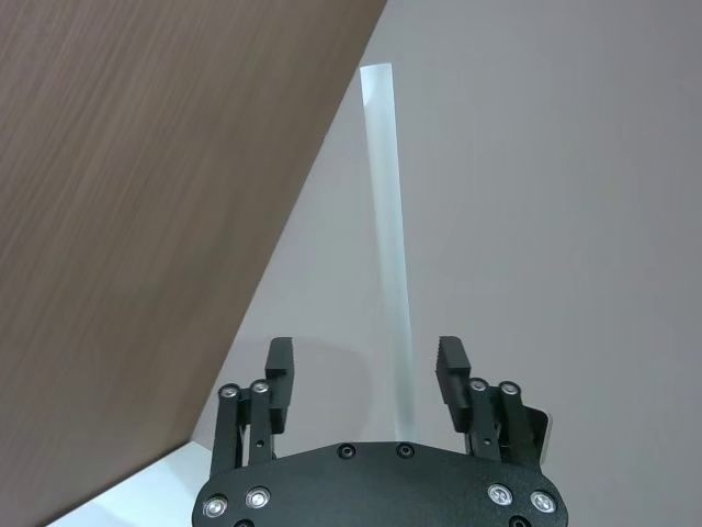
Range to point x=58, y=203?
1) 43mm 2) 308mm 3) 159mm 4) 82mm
2
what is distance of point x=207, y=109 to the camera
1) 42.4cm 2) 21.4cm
1
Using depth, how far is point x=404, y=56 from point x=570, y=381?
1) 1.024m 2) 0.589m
2
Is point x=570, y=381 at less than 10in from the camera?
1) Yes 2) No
2
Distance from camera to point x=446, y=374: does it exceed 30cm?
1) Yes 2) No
2
